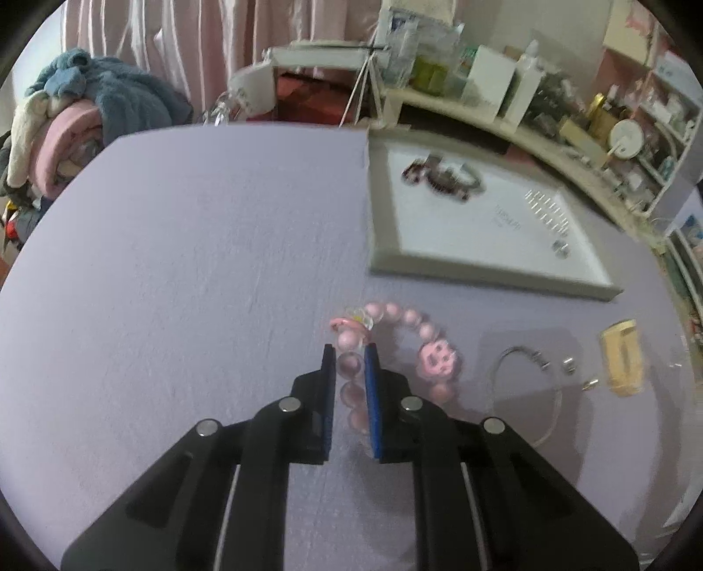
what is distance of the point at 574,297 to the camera about 202 mm
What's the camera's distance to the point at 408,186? about 248 mm
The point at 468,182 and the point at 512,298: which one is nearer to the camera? the point at 512,298
